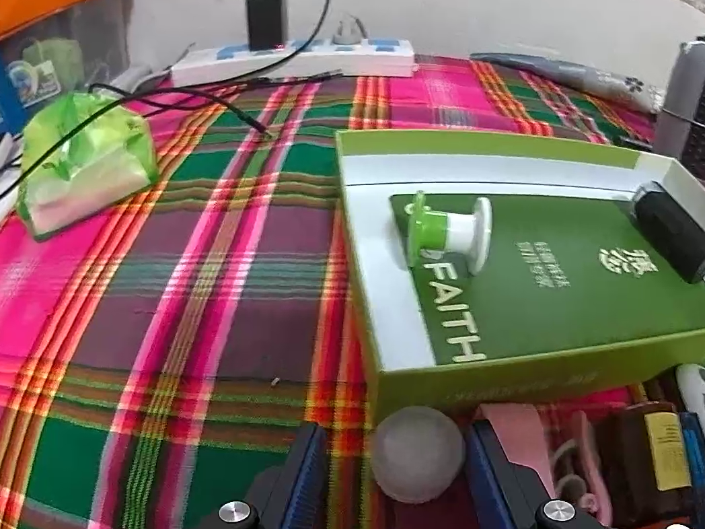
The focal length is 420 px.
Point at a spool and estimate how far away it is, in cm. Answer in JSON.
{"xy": [432, 230], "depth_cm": 16.4}
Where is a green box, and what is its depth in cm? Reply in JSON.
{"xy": [603, 327], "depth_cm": 17.1}
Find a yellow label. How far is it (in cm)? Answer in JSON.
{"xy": [663, 425], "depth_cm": 10.8}
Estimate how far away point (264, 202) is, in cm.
20.8
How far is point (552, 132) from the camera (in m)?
0.286
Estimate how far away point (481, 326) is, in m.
0.165
